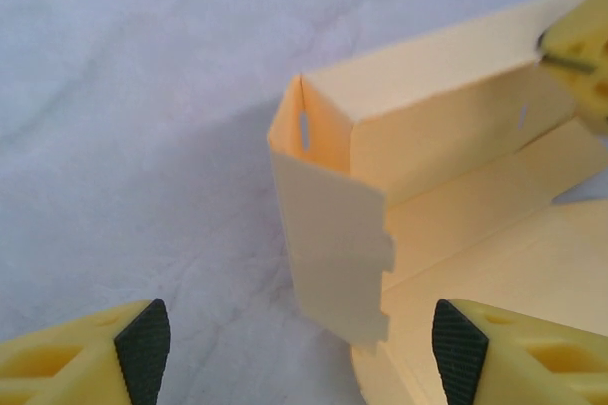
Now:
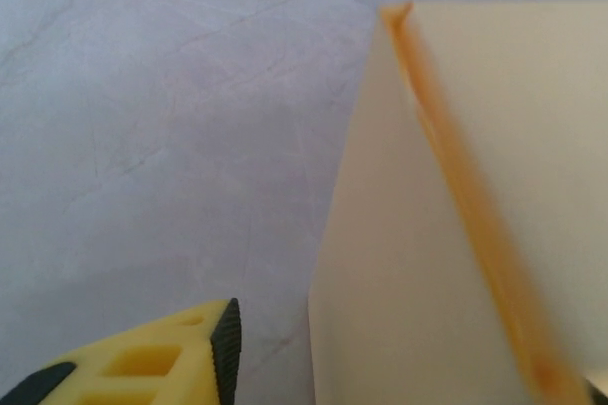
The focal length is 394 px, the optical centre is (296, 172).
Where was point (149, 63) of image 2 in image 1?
[174, 61]
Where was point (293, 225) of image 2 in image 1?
[265, 138]
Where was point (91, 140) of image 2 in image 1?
[147, 103]
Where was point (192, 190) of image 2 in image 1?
[208, 125]
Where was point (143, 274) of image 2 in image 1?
[186, 165]
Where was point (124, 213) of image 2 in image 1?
[172, 138]
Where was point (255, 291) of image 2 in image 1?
[247, 169]
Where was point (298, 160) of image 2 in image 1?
[266, 106]
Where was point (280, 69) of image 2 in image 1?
[252, 59]
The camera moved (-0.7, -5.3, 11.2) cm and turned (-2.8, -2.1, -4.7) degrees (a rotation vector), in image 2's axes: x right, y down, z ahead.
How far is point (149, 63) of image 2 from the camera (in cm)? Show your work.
Match in image 1: (174, 61)
Lens distortion: small
Corrected for the turn = (174, 61) rotated by (2.8, 2.1, 4.7) degrees = (198, 32)
Parallax in x = 198 − 149 = 49 px
Pixels from centre = 198 − 296 = -98 px
Depth = (focal length × move right − pixels from centre × move ahead) / parallax = (394 × (-0.7) − (-98) × 11.2) / 49 = (-275.8 − (-1097.6)) / 49 = 821.8 / 49 = 16.8 cm
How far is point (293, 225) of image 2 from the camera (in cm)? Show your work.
Match in image 1: (265, 138)
Lens distortion: small
Corrected for the turn = (265, 138) rotated by (2.8, 2.1, 4.7) degrees = (283, 117)
Parallax in y = 117 − 225 = -108 px
Pixels from centre = 117 − 172 = -55 px
Depth = (focal length × move down − pixels from centre × move ahead) / parallax = (394 × (-5.3) − (-55) × 11.2) / (-108) = (-2088.2 − (-616)) / (-108) = -1472.2 / (-108) = 13.6 cm
